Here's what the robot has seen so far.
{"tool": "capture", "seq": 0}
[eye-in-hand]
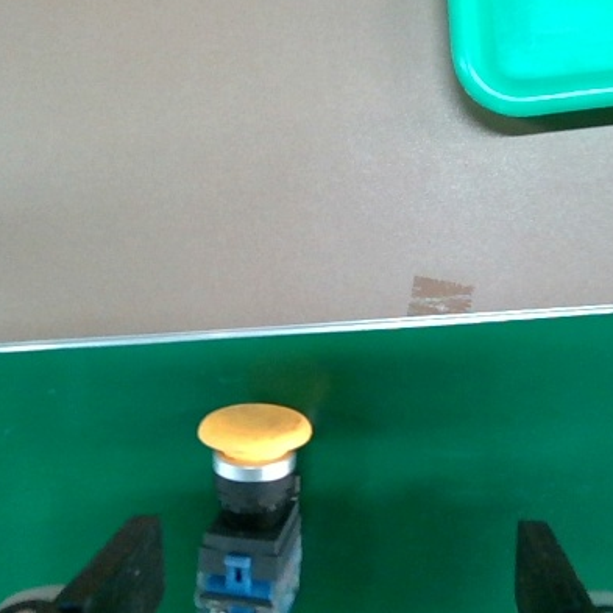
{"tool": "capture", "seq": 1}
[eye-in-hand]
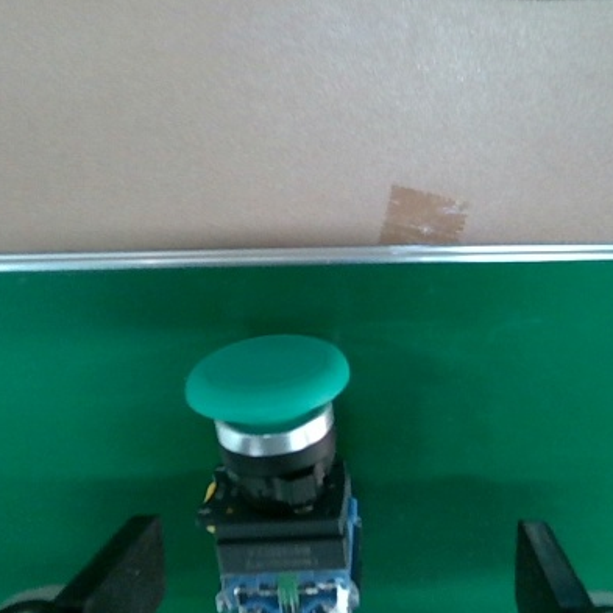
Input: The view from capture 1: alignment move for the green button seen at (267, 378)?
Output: left 0.7 inches and up 1.8 inches
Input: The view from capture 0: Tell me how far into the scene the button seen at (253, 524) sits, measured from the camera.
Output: 8.1 inches
